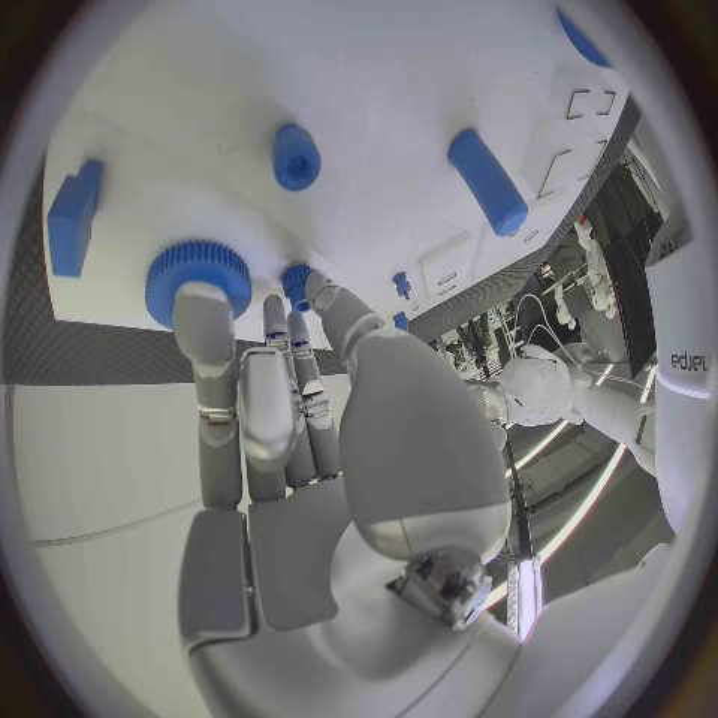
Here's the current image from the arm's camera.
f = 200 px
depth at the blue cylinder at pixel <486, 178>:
5.7 cm
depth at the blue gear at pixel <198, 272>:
7.5 cm
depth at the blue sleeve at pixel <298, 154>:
4.3 cm
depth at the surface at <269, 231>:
9.0 cm
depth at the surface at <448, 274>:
20.8 cm
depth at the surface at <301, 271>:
12.0 cm
